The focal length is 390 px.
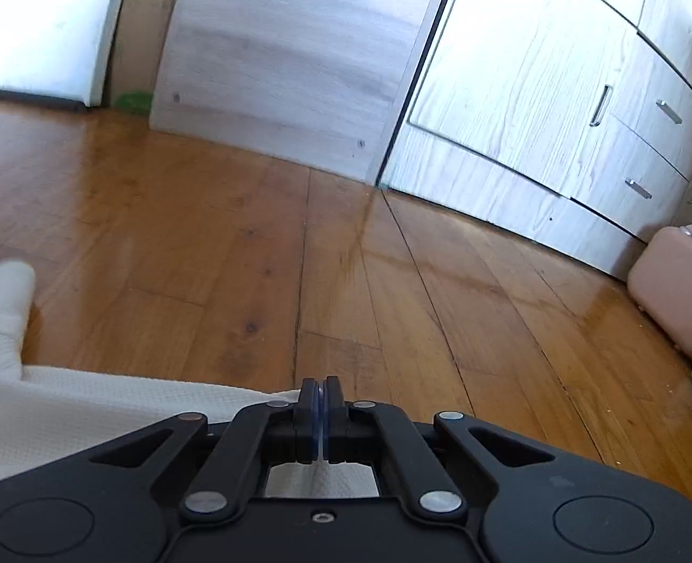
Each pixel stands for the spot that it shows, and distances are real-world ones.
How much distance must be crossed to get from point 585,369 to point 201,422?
418 millimetres

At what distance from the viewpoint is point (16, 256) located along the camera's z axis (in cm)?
22.0

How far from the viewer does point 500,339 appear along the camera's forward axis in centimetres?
36.4

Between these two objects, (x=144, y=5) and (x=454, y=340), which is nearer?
(x=454, y=340)

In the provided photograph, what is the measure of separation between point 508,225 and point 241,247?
576 mm

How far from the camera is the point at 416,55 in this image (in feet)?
1.892

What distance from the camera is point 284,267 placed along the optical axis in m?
0.341

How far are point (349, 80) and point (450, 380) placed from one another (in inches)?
20.42

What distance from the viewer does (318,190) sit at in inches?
21.96

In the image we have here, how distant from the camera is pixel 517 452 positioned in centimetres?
7.3

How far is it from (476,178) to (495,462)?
0.695 meters

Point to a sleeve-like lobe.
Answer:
(3, 295)

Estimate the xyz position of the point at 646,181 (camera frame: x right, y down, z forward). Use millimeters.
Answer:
(677, -227, 679)

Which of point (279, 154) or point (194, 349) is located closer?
point (194, 349)

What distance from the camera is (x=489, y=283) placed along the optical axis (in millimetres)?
481

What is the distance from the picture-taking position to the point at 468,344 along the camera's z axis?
1.094ft

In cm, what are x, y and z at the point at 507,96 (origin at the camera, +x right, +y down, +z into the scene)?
(29.0, -32.8, 60.8)

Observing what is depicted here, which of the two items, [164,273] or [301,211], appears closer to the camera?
[164,273]
